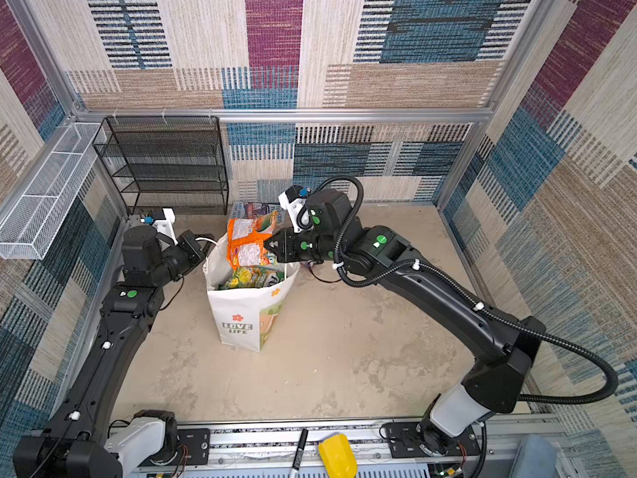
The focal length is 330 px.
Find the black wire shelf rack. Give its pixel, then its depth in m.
(145, 152), 1.072 m
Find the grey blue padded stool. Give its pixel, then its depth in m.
(535, 466), 0.695 m
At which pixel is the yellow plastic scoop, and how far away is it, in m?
(338, 455), 0.733 m
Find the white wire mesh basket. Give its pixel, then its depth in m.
(64, 166), 0.861 m
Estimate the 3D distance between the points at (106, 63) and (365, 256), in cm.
83.3
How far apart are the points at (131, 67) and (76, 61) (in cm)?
13.8
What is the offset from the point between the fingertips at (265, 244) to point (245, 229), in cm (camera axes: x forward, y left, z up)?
3.7, 4.5, 3.2
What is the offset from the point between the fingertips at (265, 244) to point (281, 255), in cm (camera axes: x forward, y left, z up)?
-9.7, -3.2, -1.9
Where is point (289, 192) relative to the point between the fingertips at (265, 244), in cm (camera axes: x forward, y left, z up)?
-6.3, -4.9, 10.4
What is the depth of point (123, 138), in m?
1.042
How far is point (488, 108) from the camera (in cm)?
96.5
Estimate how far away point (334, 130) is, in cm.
105.7
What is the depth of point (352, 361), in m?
0.871
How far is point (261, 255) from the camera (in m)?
0.713
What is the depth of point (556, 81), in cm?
76.8
